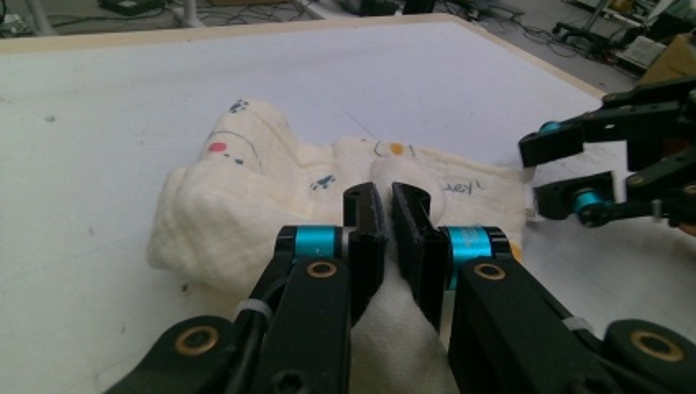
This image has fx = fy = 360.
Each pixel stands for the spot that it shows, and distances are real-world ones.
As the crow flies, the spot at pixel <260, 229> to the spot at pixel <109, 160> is 14 centimetres.
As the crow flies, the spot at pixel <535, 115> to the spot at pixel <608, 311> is 22 centimetres.
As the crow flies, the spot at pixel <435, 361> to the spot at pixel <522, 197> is 20 centimetres.
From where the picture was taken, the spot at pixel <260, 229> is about 13 centimetres away.
